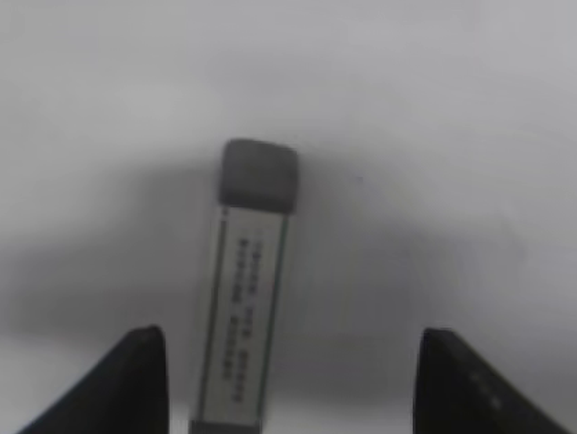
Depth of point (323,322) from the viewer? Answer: It's roughly 14.8cm from the lens.
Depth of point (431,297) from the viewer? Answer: It's roughly 14.9cm from the lens.
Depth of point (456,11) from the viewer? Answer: It's roughly 13.4cm from the lens.
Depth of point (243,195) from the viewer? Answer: It's roughly 13.1cm from the lens.
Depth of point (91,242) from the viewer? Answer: It's roughly 13.9cm from the lens.
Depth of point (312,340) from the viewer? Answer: It's roughly 14.9cm from the lens.
